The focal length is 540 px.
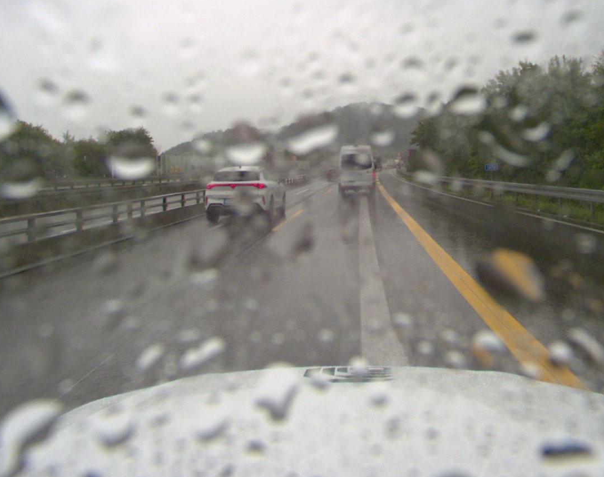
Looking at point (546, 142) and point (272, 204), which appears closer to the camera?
point (272, 204)

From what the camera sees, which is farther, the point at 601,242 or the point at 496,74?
the point at 496,74

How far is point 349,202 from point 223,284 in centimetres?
1409

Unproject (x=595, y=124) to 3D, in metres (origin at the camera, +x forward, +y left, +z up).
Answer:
(19.18, -11.11, 4.23)

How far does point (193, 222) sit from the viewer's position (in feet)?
47.1

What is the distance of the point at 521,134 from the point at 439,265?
75.9ft

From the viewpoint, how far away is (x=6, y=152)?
61.3m

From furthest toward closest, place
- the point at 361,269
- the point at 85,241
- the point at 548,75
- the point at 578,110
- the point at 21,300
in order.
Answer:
the point at 548,75, the point at 578,110, the point at 85,241, the point at 21,300, the point at 361,269

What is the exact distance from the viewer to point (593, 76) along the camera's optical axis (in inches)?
751

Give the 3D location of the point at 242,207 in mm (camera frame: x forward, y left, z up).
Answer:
(14306, 1490, 869)

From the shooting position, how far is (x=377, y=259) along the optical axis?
887 centimetres

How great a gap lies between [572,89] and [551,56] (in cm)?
196

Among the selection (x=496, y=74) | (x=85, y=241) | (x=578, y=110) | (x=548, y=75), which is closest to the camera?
(x=85, y=241)

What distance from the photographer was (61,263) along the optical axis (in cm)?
949

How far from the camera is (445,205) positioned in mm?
23672

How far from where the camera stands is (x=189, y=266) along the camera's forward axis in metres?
14.3

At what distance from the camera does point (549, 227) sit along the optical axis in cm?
1652

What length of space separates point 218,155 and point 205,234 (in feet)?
6.79

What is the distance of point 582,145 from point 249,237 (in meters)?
17.9

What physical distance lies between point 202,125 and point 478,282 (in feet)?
30.8

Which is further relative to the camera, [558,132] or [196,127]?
[558,132]

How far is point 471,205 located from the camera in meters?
23.2

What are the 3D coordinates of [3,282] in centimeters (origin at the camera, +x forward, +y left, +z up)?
(813, 417, -56)
